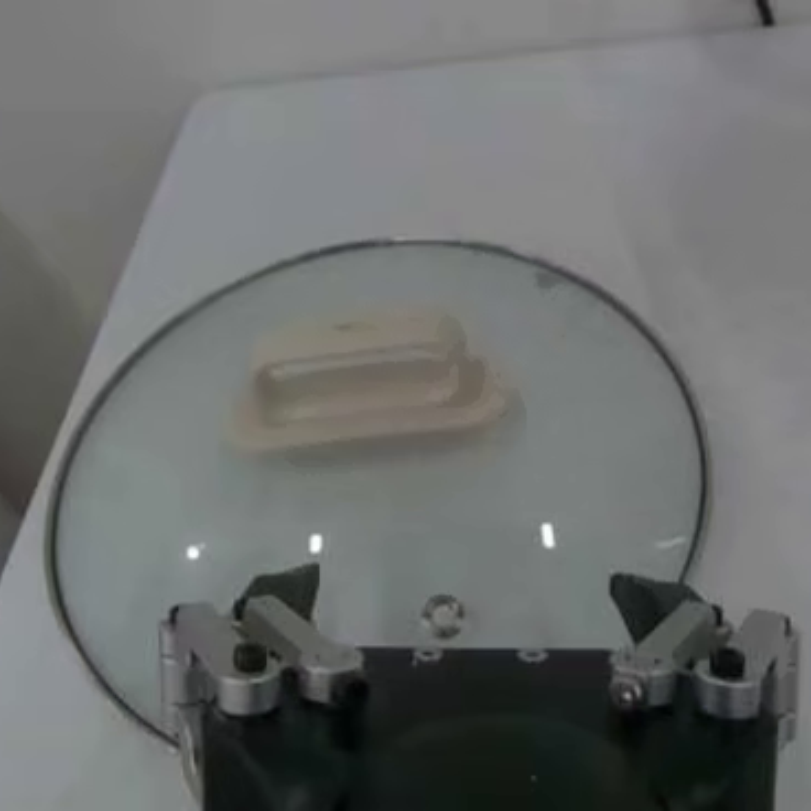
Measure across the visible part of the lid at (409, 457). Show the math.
Actual size ≈ 28.2 cm
Endpoints: (48, 520), (693, 409)
Size in the image = √((693 - 48)² + (520 - 409)²) = 654 px
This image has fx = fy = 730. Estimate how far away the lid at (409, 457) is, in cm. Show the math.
Distance from the camera = focal length × actual size / size in the image = 730 × 28.2 / 654 = 31.5 cm
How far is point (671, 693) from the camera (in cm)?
14.9
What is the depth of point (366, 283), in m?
0.386
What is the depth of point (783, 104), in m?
0.470
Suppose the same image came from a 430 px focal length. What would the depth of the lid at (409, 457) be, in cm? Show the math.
Distance from the camera = focal length × actual size / size in the image = 430 × 28.2 / 654 = 18.5 cm
